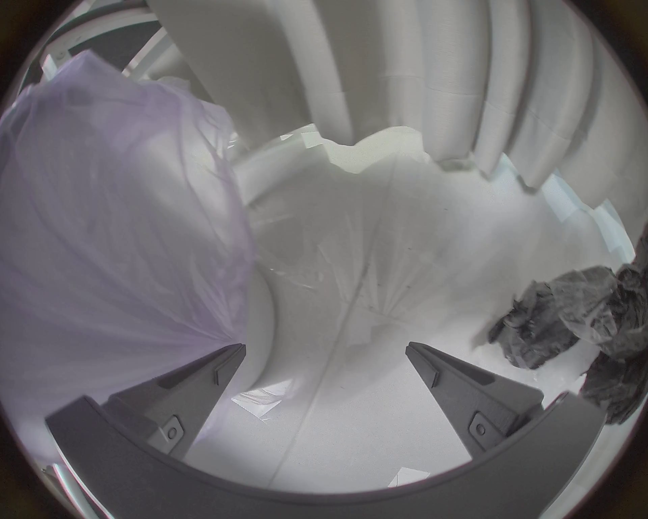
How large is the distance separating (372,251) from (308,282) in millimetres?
80

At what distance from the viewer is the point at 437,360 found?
65mm

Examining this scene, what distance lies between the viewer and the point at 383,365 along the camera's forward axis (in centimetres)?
14.2

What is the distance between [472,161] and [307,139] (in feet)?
0.993

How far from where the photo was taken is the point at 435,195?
7.50 inches

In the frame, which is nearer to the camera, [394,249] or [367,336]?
[367,336]

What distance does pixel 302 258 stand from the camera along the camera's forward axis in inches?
8.48

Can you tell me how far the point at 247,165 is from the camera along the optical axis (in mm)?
350

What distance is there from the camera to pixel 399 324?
15.2 centimetres

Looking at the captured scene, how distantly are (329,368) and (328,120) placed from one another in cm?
29.7

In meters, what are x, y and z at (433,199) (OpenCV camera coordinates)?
(0.136, -0.075, 0.189)

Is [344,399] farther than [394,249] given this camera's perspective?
No

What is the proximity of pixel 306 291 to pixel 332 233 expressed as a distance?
7.6 cm

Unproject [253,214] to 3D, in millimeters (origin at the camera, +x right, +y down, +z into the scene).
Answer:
(-117, -77, 277)

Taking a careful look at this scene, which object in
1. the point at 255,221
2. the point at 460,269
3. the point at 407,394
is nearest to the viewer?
the point at 407,394

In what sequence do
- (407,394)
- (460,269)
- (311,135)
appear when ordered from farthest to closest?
(311,135) > (460,269) > (407,394)

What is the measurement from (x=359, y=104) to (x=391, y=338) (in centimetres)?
26.9

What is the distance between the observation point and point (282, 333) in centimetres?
18.5

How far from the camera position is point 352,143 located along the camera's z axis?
21.7cm

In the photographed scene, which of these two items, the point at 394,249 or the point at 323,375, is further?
the point at 394,249

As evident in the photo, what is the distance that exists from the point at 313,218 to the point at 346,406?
222 millimetres

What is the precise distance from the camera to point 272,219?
25.8cm

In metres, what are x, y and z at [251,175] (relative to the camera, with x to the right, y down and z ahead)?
(-0.148, -0.174, 0.323)
